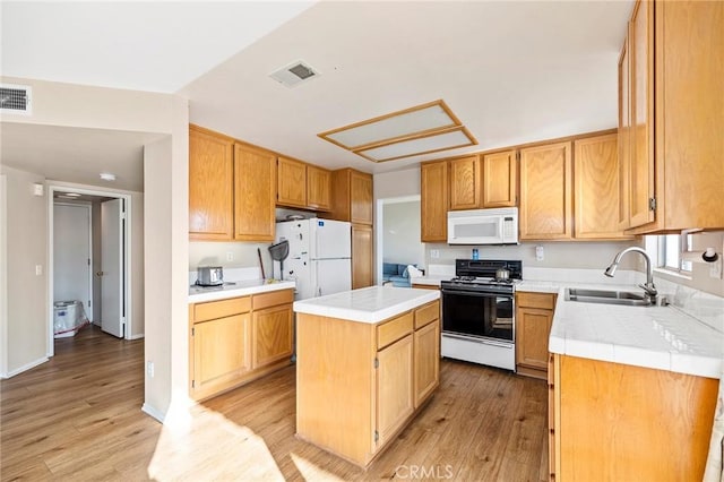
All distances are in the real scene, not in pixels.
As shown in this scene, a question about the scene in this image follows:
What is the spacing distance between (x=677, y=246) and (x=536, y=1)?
76.0 inches

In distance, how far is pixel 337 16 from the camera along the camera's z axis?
1.51 metres

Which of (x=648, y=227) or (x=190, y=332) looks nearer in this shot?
(x=648, y=227)

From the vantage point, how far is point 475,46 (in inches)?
69.6

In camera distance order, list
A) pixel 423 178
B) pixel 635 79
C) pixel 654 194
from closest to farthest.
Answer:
1. pixel 654 194
2. pixel 635 79
3. pixel 423 178

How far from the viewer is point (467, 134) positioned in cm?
310

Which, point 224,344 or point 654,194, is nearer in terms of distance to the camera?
point 654,194

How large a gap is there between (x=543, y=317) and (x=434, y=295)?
50.7 inches

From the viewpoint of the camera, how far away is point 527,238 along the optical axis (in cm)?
349

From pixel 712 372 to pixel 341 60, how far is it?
2086mm

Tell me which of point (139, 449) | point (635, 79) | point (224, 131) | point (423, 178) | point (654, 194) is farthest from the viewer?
point (423, 178)

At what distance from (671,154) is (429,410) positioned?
2.19 m

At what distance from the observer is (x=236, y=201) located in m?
3.25

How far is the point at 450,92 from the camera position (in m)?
2.28

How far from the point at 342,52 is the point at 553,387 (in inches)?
76.0

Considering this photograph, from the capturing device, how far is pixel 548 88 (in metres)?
2.26

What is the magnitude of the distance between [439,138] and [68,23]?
2.74 metres

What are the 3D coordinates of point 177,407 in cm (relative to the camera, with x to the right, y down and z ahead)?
(-133, 120, 234)

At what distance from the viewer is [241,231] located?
330 cm

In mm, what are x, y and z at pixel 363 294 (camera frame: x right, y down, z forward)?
(13, 398, 2404)

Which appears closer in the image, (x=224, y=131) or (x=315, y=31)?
(x=315, y=31)

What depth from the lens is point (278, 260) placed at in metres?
3.96

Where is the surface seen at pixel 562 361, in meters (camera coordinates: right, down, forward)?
(0.76, 0.46, 1.24)
